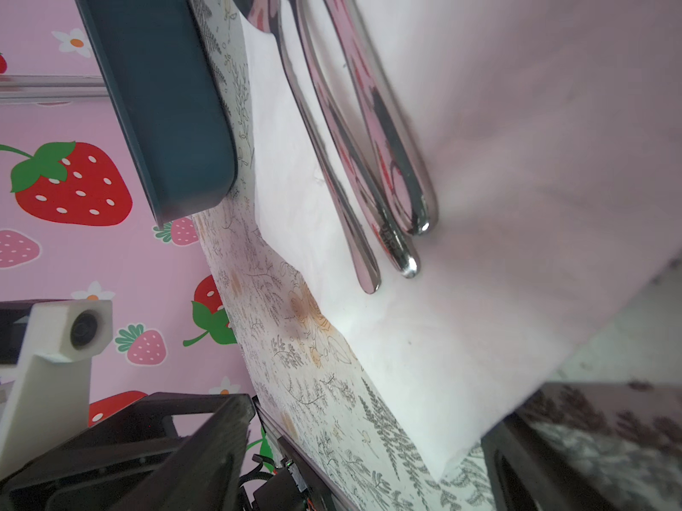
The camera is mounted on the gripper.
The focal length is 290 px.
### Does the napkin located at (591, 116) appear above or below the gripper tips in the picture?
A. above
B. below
A. above

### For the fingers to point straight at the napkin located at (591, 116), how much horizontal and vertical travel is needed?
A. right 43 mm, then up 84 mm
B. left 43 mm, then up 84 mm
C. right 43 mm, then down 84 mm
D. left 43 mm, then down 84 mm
A. right 43 mm, then up 84 mm

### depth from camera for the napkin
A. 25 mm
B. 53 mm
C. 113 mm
B. 53 mm

